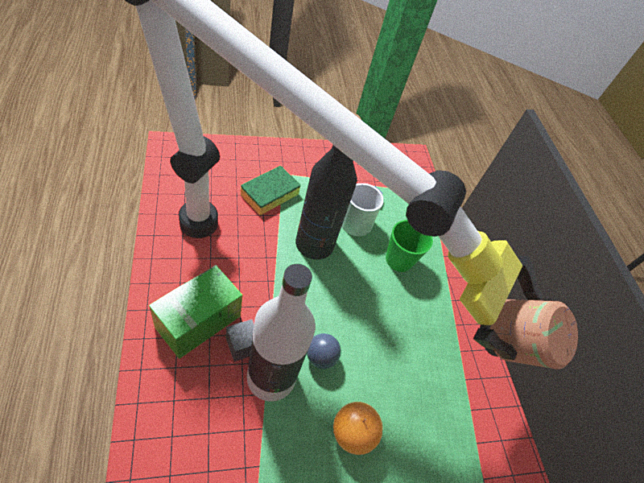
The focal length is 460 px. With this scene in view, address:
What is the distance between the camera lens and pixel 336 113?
0.52 m

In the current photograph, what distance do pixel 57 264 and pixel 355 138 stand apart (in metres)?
1.67

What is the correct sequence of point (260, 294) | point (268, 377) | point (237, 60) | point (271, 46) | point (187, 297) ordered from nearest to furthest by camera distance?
point (237, 60) < point (268, 377) < point (187, 297) < point (260, 294) < point (271, 46)

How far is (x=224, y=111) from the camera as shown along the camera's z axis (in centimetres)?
247.5

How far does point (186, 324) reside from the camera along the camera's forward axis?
0.67 metres

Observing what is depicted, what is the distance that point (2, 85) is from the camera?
7.516ft

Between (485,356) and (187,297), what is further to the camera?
(485,356)

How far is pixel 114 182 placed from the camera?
6.786ft

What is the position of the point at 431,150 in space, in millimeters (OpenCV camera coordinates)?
(611, -511, 2595)

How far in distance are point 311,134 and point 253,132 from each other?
1.014ft

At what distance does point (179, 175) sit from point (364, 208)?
37.7cm

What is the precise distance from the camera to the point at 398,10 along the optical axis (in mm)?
1975

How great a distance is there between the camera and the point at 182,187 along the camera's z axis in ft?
2.99

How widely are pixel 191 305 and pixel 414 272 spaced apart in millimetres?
423

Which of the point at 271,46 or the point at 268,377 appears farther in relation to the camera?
the point at 271,46

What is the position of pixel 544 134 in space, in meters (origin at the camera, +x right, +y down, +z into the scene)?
(0.498, -0.239, 1.037)

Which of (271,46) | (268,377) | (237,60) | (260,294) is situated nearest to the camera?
(237,60)

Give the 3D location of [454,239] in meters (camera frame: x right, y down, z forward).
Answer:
(0.154, -0.002, 0.540)

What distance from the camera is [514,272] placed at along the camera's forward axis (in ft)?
1.96

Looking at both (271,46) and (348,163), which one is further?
(271,46)

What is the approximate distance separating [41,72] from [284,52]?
1.27 metres

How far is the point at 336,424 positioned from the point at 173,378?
0.25 metres

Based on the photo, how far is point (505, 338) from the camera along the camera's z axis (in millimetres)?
609
